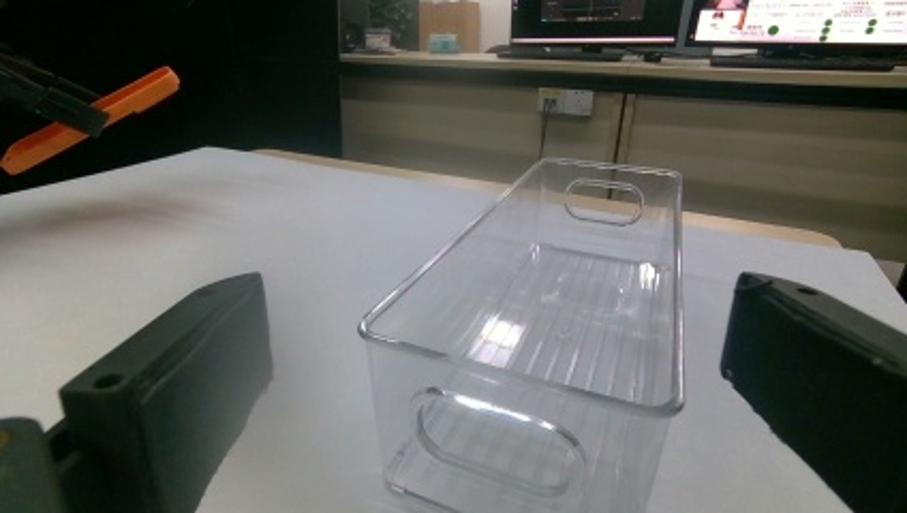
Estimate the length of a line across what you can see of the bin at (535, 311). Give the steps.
Real size ≈ 10.1 cm
Edge pixels: (360, 335), (681, 335)
Apparent size = 681 − 360 = 321 px
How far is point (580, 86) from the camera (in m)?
1.116
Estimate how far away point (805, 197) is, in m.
1.345
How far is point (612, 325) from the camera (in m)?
0.284
